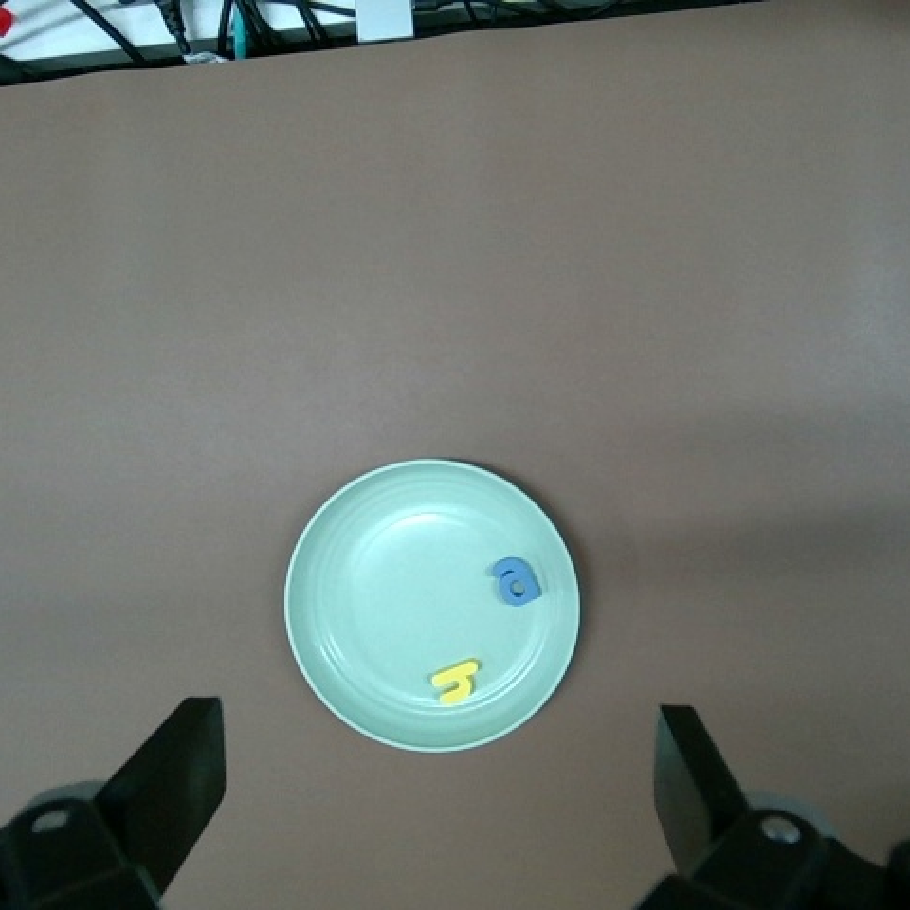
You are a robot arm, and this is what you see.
For my lab report, what is the width of the green plate? Measure in millimetres. 199mm
Guess how far the green plate is from the lens. Measure in millimetres. 517mm
